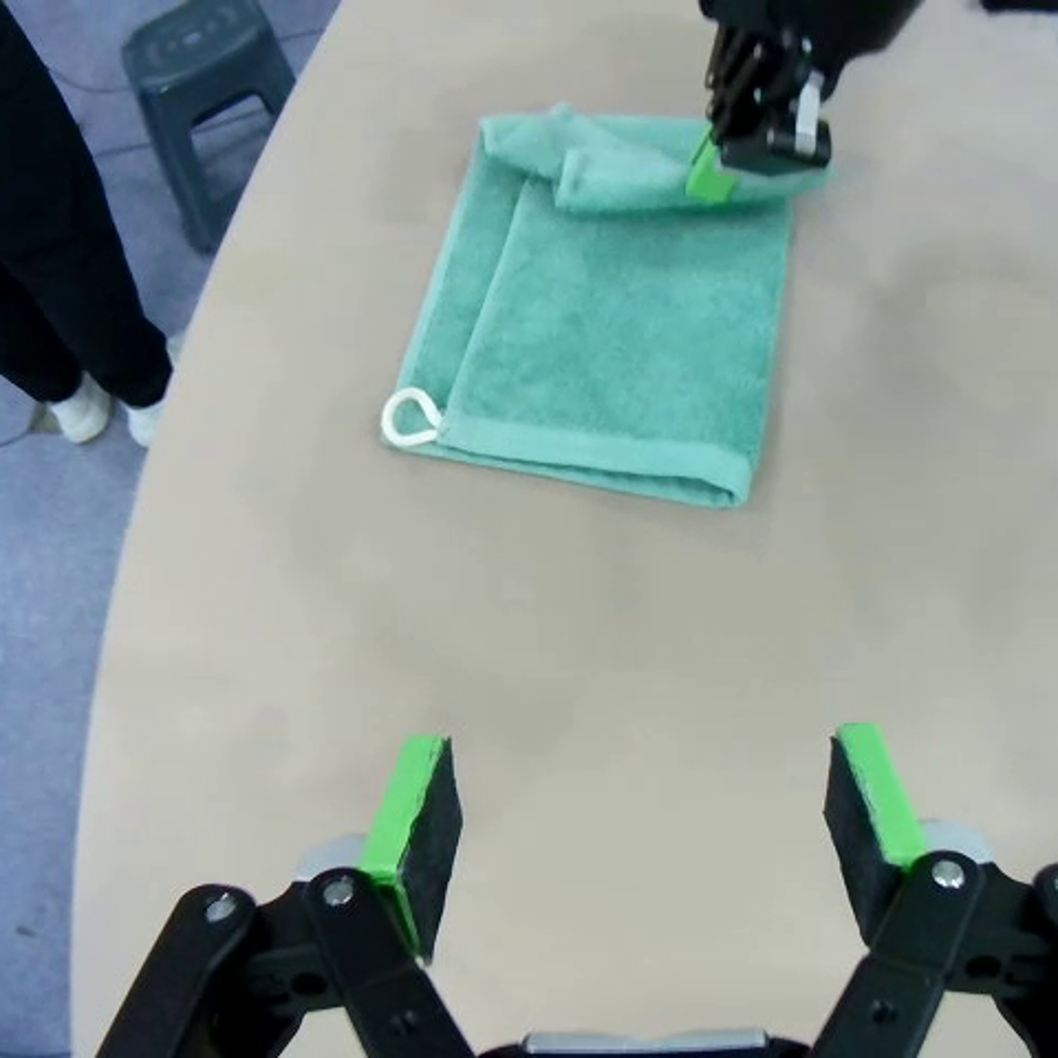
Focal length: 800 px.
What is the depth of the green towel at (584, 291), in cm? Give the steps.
True size ≈ 18.9 cm
Edges: (436, 263), (774, 328)
Size in the image = sqrt((774 - 436)^2 + (328 - 263)^2) = 344 px
Depth = focal length * true size / size in the image = 800 * 18.9 / 344 = 44.0 cm
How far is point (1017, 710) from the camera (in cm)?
37.6
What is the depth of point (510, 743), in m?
0.350
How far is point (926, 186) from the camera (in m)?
0.470
